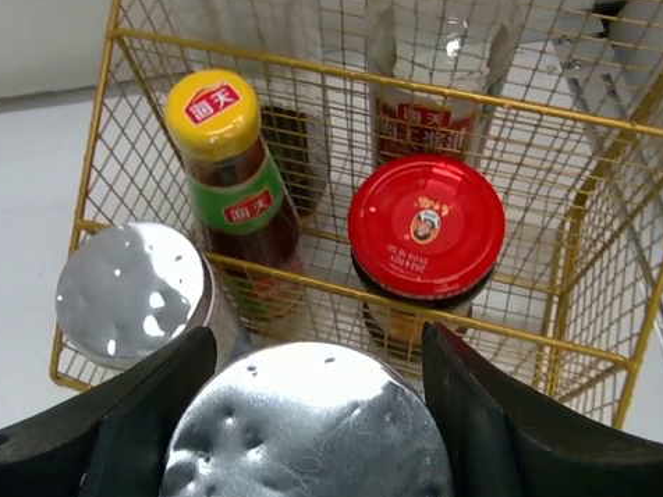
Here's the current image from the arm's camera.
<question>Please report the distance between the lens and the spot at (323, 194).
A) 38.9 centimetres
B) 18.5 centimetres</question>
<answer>A</answer>
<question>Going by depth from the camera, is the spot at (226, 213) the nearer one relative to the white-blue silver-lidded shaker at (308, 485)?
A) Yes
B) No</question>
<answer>B</answer>
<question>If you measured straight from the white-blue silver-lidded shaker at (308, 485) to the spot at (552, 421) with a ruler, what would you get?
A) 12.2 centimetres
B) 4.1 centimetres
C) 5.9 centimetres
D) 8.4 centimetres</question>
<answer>B</answer>
